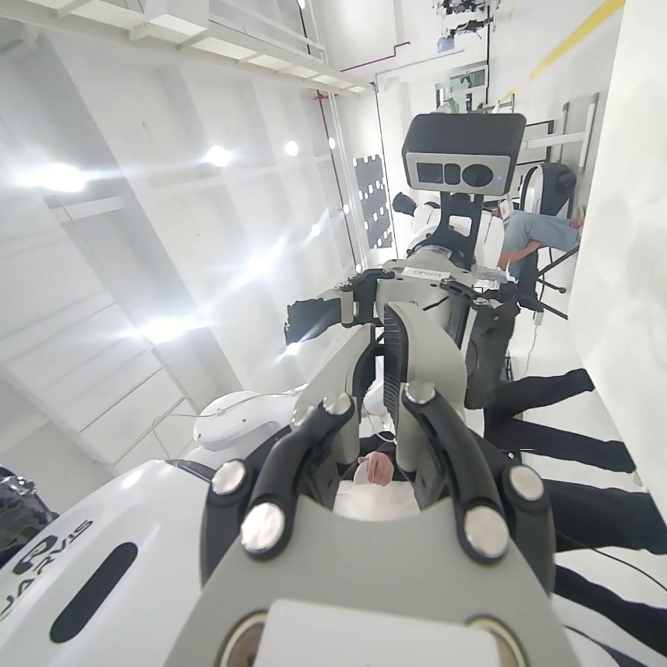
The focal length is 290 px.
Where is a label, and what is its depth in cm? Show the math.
Position in the image: (313, 646)
Endpoints: (260, 645), (496, 645)
Size in the image = 496 - 260 = 236 px
Actual size ~ 3.7 cm
Distance from the camera = focal length * actual size / size in the image = 290 * 3.7 / 236 = 4.5 cm
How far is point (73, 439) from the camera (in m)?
3.133
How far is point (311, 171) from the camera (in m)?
5.689
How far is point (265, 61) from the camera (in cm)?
455.2
